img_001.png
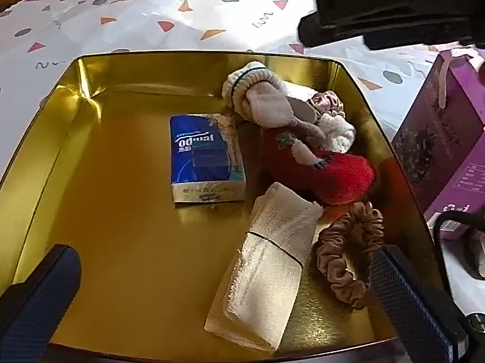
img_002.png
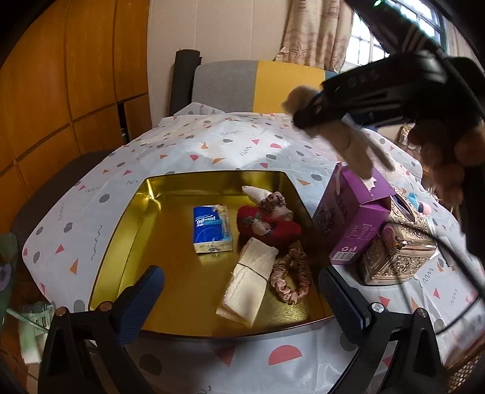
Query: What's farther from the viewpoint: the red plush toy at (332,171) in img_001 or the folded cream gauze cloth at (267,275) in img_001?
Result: I'd go with the red plush toy.
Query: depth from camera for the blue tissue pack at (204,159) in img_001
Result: 25.5 cm.
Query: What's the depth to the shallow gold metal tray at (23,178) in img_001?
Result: 23.1 cm, roughly.
